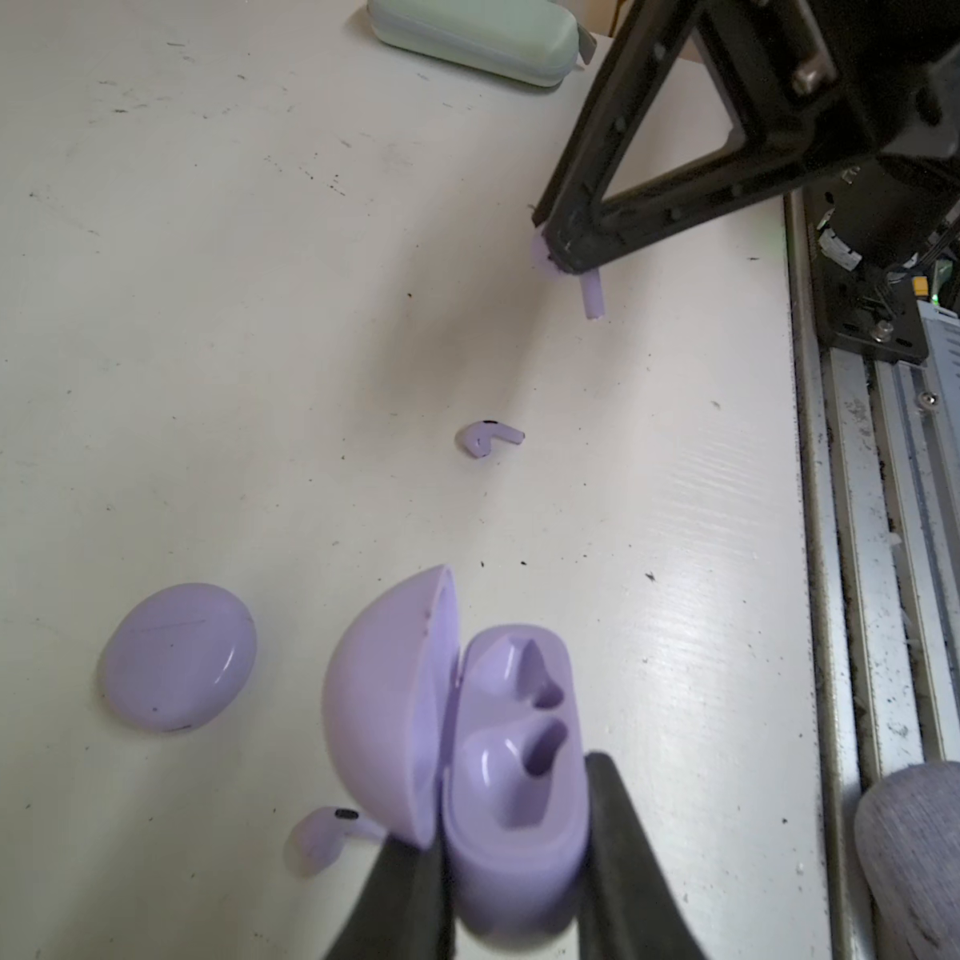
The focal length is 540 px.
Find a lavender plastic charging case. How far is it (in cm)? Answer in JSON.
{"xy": [447, 738], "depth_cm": 8.1}
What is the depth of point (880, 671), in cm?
24.5
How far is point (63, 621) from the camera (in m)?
0.21
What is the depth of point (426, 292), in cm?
32.9
